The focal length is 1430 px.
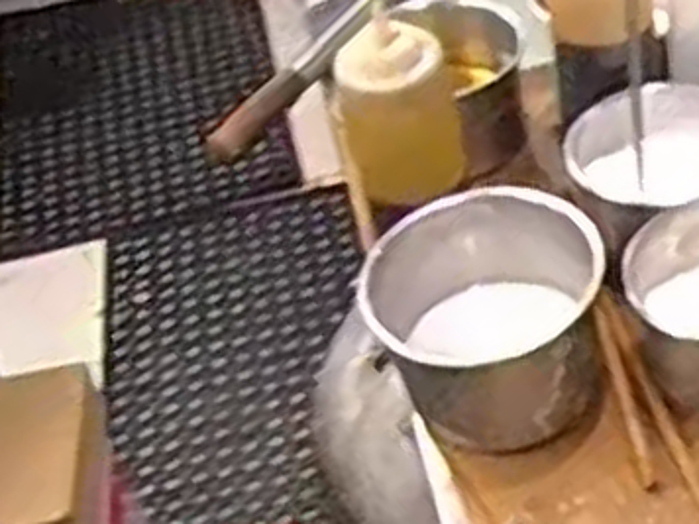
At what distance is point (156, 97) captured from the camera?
2.475m

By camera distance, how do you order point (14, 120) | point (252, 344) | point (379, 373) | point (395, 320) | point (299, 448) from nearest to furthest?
point (395, 320)
point (379, 373)
point (299, 448)
point (252, 344)
point (14, 120)

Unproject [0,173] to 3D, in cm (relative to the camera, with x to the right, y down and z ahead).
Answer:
(-55.2, -14.1, 240.7)

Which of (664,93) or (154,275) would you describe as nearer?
(664,93)

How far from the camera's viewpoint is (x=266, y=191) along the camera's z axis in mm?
2303

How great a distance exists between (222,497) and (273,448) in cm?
9.9

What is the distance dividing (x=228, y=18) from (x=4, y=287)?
27.27 inches

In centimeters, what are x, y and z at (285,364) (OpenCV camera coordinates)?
(-8.8, 14.5, 205.9)

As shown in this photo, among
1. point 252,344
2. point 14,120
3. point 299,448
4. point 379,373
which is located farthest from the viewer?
point 14,120

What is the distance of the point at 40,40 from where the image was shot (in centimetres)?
249.1

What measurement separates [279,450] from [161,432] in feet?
0.606

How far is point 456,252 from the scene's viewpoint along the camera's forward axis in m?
0.874

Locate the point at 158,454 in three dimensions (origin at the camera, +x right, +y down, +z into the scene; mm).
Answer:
(-254, 259, 1977)

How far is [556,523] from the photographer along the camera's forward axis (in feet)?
2.609

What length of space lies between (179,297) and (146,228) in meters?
0.149

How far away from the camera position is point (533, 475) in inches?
32.71

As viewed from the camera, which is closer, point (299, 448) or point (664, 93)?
point (664, 93)

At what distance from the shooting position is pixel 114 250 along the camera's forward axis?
2.211m

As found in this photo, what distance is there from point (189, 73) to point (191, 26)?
115 mm

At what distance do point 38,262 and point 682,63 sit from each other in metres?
1.341

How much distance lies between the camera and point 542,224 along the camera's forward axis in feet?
2.832

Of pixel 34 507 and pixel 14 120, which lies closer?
pixel 34 507

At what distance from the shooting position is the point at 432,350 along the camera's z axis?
0.890m
